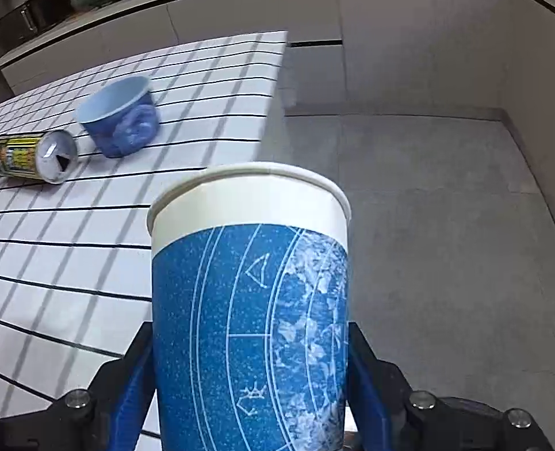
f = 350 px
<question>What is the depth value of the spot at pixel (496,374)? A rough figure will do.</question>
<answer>0.9 m.</answer>
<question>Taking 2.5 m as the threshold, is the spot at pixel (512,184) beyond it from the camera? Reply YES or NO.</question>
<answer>NO.</answer>
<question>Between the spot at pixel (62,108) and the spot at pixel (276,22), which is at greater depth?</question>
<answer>The spot at pixel (276,22).</answer>
